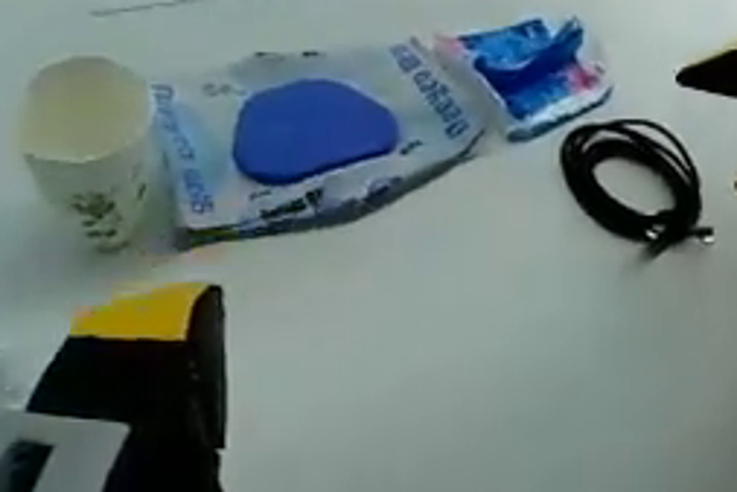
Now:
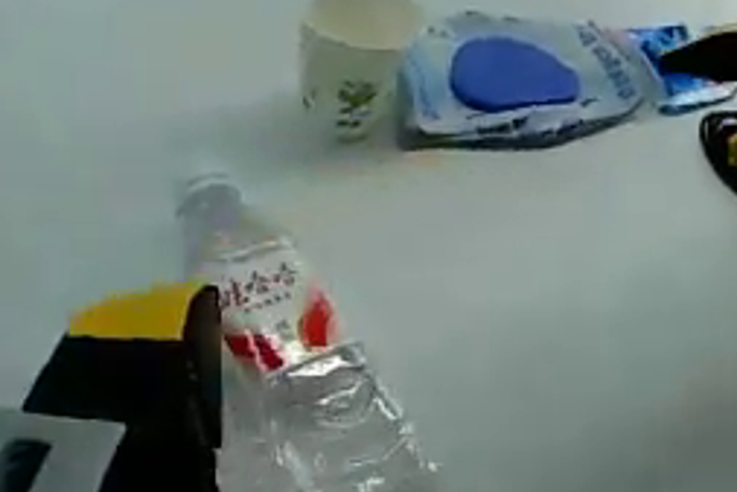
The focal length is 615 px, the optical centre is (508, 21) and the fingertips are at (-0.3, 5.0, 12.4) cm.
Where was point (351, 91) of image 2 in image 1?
[85, 204]
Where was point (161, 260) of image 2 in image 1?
out of view
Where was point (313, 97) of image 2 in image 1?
[54, 211]
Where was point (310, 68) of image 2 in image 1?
[41, 181]
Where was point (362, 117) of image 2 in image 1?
[115, 225]
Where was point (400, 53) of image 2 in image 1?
[131, 149]
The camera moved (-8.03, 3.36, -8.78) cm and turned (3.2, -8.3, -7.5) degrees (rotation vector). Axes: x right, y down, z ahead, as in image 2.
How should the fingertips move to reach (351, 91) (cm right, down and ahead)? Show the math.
In image 1: (85, 204)
Lens distortion: too large to triangulate
Estimated depth ≈ 33.1 cm
Right of the camera ≈ -8.7 cm
Down from the camera ≈ 3.9 cm
Offset = (right, down, depth) - fingertips = (-8.7, 3.9, 33.1) - (-0.3, 5.0, 12.4) = (-8.4, -1.1, 20.7) cm
Would the fingertips close on that exact spot? no
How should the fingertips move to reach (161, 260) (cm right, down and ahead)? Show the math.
In image 1: out of view, so can't triangulate
Estimated depth ≈ 24.4 cm
Right of the camera ≈ -16.6 cm
Down from the camera ≈ 11.4 cm
Offset = (right, down, depth) - fingertips = (-16.6, 11.4, 24.4) - (-0.3, 5.0, 12.4) = (-16.3, 6.4, 12.0) cm
Would the fingertips close on that exact spot? no
